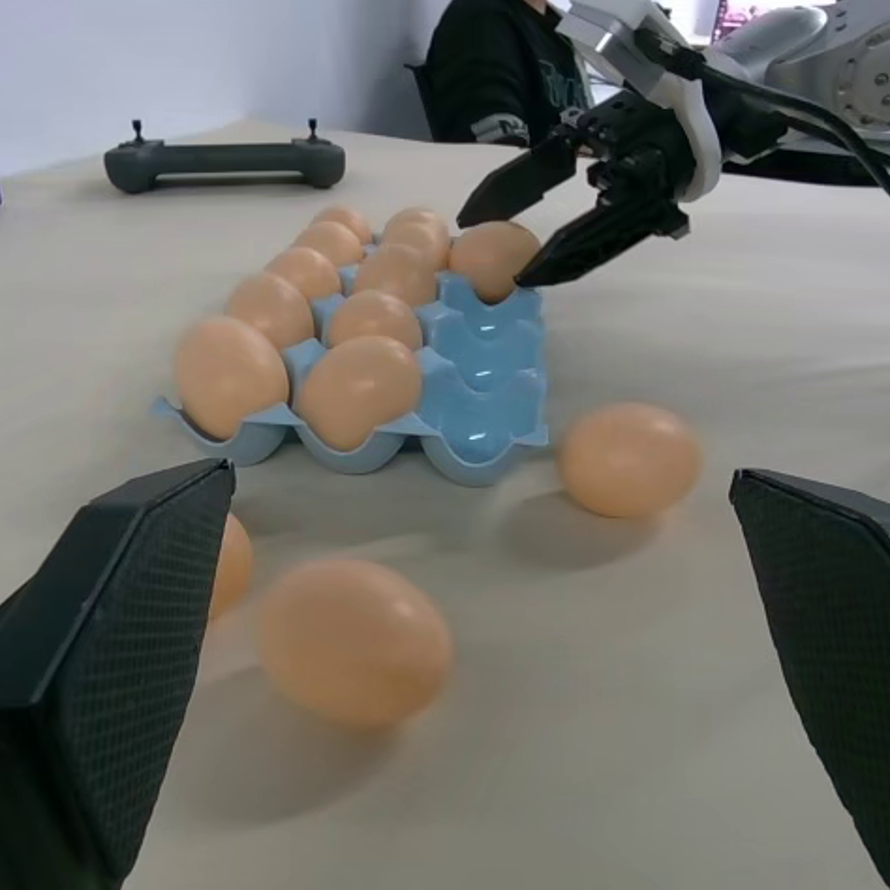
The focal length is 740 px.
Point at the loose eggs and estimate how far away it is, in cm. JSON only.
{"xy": [355, 639], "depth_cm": 16.4}
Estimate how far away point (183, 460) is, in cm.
28.5
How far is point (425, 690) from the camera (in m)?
0.17
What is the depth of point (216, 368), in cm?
26.3
